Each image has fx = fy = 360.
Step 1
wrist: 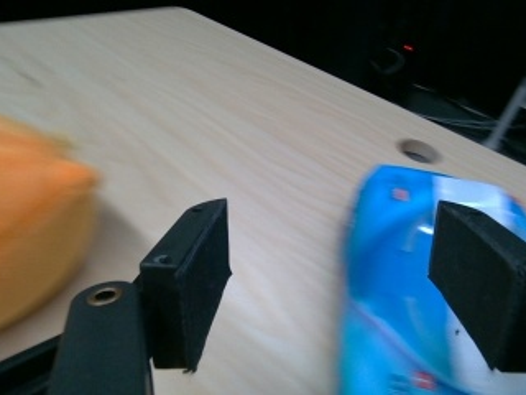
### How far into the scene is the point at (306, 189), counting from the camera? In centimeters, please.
32.4 cm.

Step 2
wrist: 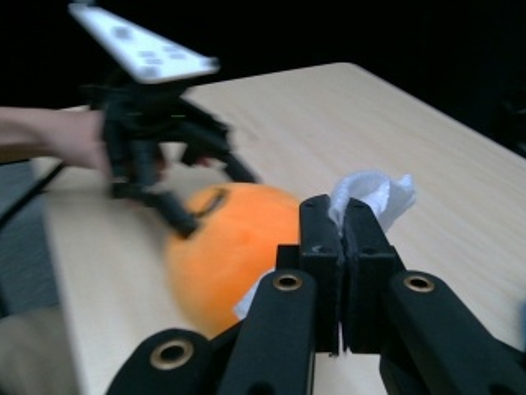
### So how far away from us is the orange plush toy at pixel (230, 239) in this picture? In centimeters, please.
24.3 cm.

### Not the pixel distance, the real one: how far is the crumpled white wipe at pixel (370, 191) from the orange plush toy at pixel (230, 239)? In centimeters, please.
14.2 cm.

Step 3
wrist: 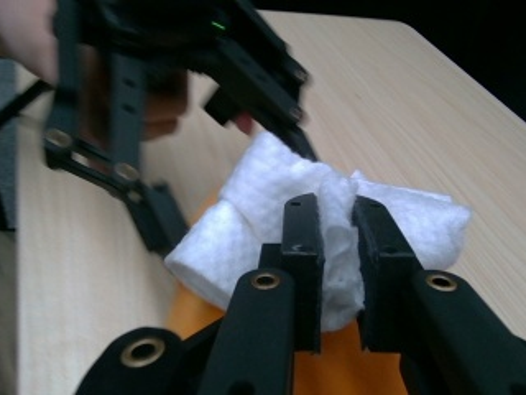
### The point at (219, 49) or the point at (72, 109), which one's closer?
The point at (72, 109).

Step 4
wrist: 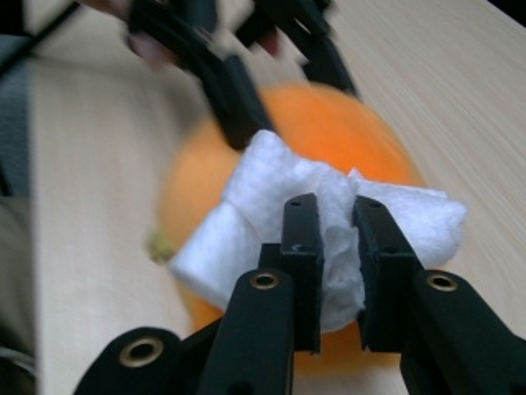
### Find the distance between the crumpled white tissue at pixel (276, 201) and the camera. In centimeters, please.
10.2 cm.

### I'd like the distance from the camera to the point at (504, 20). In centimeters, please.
48.1 cm.

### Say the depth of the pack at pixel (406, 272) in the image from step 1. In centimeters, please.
18.2 cm.

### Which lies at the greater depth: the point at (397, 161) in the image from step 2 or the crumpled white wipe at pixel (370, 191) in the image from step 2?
The point at (397, 161) in the image from step 2.

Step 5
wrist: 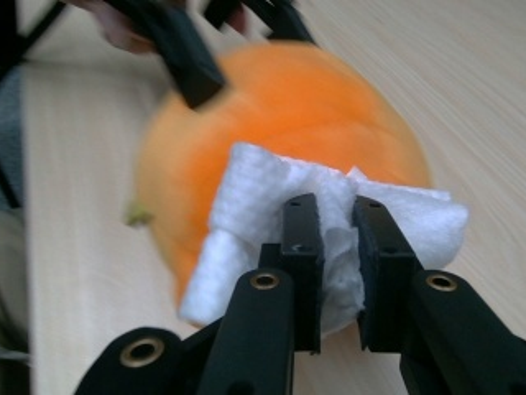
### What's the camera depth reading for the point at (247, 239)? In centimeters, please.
9.5 cm.

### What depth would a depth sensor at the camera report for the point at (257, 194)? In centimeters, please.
9.5 cm.

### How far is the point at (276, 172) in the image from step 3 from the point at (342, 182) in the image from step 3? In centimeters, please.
2.1 cm.

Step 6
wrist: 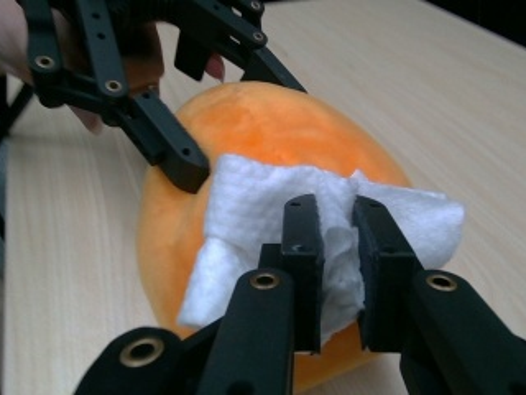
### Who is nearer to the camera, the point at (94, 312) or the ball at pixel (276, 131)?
The ball at pixel (276, 131).

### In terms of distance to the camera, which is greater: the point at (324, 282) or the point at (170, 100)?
The point at (170, 100).

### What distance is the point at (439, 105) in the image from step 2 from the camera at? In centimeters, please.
167.4 cm.

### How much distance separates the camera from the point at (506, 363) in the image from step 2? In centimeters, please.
4.6 cm.

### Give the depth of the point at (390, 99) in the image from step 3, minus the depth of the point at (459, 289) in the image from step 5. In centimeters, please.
38.2 cm.

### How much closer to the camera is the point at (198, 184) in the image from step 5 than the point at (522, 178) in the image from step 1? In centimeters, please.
23.3 cm.

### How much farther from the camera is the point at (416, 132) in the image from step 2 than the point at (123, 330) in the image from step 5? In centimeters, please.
37.5 cm.

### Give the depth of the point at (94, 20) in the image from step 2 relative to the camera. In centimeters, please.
24.9 cm.

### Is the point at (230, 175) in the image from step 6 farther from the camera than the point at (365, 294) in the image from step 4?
Yes.

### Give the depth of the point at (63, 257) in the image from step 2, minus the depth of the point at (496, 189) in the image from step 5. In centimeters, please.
11.5 cm.

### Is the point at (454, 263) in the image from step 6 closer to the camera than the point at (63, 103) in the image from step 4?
Yes.

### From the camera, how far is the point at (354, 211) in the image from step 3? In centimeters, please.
9.7 cm.

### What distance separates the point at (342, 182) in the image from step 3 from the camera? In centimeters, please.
11.0 cm.

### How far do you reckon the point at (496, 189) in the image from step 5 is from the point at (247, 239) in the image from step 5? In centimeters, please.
21.1 cm.

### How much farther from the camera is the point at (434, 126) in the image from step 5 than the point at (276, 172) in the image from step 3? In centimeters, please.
15.9 cm.

